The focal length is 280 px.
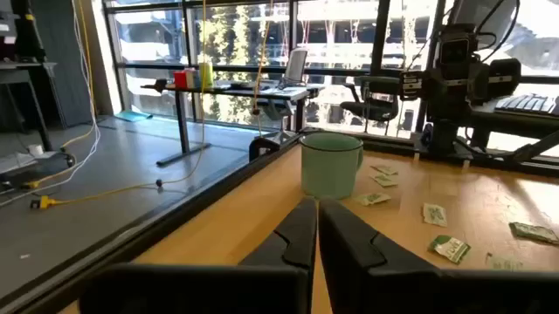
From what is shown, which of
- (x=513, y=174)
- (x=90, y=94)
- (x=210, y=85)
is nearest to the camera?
(x=513, y=174)

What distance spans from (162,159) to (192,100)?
1.179 metres

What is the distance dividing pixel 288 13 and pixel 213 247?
9.819ft

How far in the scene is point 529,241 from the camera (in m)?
0.389

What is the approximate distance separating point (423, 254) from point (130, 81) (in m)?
4.281

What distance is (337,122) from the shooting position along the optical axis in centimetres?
309.0

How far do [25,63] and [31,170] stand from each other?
99.5 centimetres

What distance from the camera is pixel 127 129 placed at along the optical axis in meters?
3.534

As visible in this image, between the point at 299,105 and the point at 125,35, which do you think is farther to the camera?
the point at 125,35

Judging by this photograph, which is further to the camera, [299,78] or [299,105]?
[299,78]

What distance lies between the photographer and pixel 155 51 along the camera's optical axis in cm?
354.2

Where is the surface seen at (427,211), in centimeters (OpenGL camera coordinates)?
(23.7, -8.4, -46.0)

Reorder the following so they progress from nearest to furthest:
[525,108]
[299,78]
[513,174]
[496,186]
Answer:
[496,186], [513,174], [525,108], [299,78]

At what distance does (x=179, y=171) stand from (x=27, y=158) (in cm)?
123.6

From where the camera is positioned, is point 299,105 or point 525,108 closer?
point 525,108

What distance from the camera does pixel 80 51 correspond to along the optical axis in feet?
10.920

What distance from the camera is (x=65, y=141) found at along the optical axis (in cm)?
296.8

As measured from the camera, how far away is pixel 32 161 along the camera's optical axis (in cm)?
224.2

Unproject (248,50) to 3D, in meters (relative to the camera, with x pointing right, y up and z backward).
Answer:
(-0.372, 1.223, -3.129)

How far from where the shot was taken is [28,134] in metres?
2.964

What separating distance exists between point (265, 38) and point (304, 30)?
0.420 m

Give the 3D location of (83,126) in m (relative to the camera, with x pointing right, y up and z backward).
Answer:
(-2.477, 0.429, -3.498)

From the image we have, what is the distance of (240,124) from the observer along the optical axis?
3.462 meters
